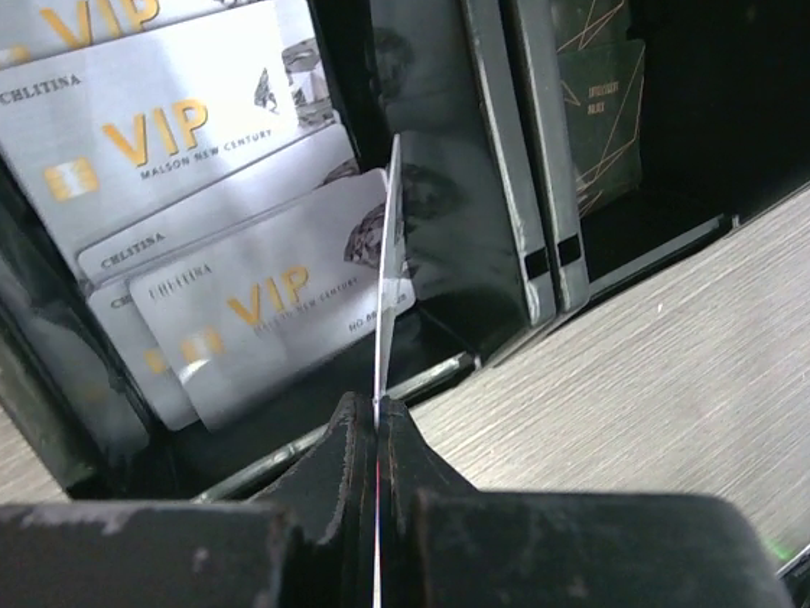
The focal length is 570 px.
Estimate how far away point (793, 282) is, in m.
0.325
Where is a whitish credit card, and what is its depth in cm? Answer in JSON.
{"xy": [256, 308], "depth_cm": 17.8}
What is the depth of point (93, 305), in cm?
15.8
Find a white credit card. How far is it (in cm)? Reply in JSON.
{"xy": [114, 129], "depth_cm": 14.7}
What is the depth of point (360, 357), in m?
0.193
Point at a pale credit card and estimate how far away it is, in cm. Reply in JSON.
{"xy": [246, 194], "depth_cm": 16.6}
